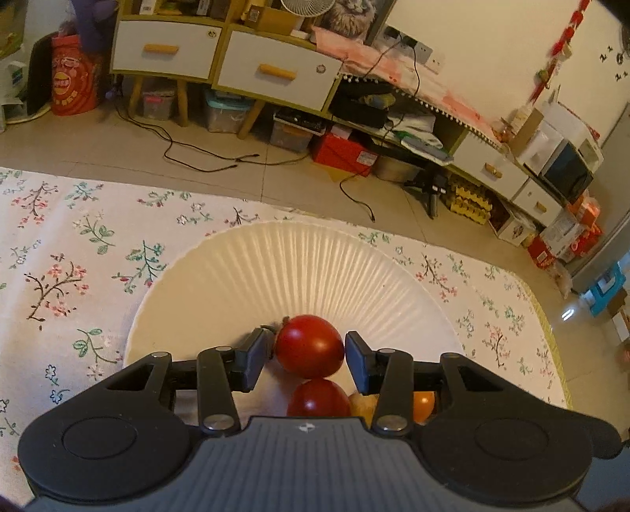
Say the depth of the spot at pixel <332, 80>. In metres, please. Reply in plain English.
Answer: The camera sees the spot at pixel <332, 80> at a depth of 0.798 m.
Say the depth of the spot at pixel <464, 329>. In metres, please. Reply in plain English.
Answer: The camera sees the spot at pixel <464, 329> at a depth of 0.257 m.
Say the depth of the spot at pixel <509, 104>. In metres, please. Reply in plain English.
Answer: The camera sees the spot at pixel <509, 104> at a depth of 1.029 m.
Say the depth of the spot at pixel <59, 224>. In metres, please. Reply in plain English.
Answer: The camera sees the spot at pixel <59, 224> at a depth of 0.170 m.
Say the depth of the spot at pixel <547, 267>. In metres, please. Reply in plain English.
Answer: The camera sees the spot at pixel <547, 267> at a depth of 1.401 m.
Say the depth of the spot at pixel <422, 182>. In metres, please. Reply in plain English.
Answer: The camera sees the spot at pixel <422, 182> at a depth of 1.135 m.
